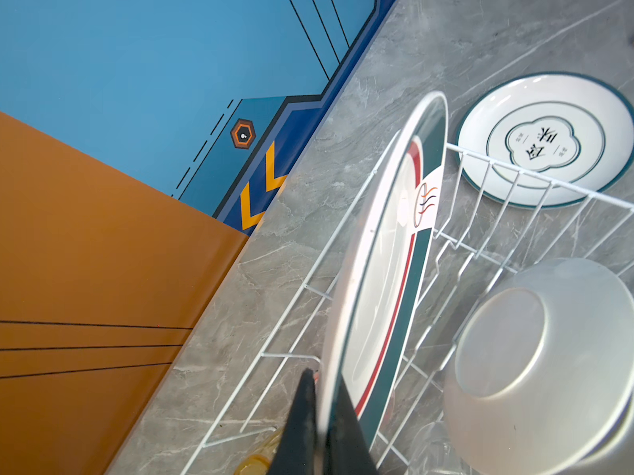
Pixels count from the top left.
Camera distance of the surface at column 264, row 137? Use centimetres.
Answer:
46.0 centimetres
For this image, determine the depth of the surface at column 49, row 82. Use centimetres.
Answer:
25.7 centimetres
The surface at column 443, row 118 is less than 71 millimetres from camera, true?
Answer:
nope
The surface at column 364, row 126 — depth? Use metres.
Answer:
0.463 metres
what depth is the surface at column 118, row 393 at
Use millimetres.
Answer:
467 millimetres
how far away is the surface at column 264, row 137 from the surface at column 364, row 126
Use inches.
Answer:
6.9 inches
